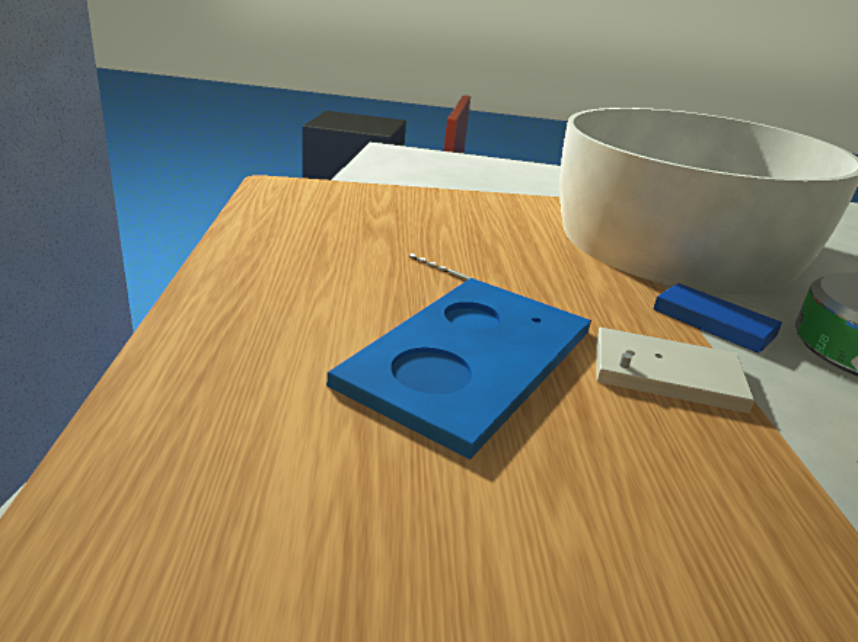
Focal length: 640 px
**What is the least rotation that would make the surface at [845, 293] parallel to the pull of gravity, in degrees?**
roughly 90°

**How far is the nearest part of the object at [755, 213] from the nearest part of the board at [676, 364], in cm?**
roughly 9.1cm

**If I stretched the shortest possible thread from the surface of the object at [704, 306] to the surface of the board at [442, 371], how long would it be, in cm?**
roughly 6.2cm

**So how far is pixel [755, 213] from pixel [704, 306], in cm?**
roughly 6.8cm

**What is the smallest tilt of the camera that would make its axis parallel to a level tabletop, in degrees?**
roughly 30°

